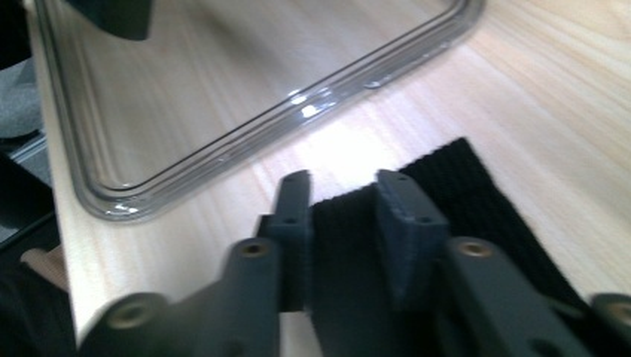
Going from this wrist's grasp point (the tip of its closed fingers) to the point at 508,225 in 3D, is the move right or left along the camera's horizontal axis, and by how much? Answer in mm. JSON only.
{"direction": "right", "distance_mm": 43}

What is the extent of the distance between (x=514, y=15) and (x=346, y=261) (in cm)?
13.6

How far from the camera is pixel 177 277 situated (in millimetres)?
116

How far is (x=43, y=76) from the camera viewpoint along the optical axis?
6.85 inches

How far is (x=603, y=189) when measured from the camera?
10.5 centimetres

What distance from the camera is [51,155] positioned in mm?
150

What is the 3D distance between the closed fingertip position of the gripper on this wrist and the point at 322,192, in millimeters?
11

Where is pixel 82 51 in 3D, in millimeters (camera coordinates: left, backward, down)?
(131, -181, -72)

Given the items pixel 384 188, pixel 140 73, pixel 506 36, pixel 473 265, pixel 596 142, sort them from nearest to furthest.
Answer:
pixel 473 265
pixel 384 188
pixel 596 142
pixel 506 36
pixel 140 73

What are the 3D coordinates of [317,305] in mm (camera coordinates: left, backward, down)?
(-1, -87, 34)

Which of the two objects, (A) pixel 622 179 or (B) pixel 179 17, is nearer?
(A) pixel 622 179

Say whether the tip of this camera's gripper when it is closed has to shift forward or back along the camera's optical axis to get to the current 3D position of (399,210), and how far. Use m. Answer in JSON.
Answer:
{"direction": "back", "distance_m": 0.036}

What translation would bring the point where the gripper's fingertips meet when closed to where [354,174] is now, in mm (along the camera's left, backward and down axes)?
(-6, -10, -10)

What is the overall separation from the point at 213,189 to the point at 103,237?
4.8cm

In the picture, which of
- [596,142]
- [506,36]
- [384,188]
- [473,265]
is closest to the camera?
[473,265]

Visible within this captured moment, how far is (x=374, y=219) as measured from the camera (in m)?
0.09

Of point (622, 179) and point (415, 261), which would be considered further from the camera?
point (622, 179)

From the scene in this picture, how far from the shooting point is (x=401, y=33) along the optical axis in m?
0.15

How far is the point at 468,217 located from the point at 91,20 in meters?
0.12

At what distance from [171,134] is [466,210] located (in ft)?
0.41

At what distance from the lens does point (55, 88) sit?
166 millimetres

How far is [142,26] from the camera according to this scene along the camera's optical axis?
0.10 meters

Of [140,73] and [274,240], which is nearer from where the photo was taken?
[274,240]

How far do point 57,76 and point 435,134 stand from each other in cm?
19.2

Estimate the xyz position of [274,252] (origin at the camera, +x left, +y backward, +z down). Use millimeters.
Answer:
(8, -67, 15)

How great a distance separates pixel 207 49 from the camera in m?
0.17

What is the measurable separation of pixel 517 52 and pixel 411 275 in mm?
116
